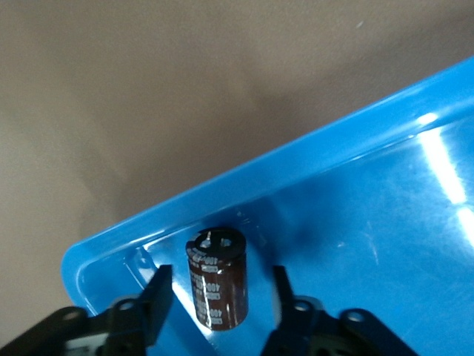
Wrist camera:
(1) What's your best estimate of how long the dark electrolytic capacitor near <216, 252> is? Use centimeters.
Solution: Best guess, 5.0 cm.
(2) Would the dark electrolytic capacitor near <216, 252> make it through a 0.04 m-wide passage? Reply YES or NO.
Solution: YES
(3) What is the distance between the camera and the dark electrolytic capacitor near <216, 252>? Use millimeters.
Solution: The dark electrolytic capacitor near <216, 252> sits about 131 mm away.
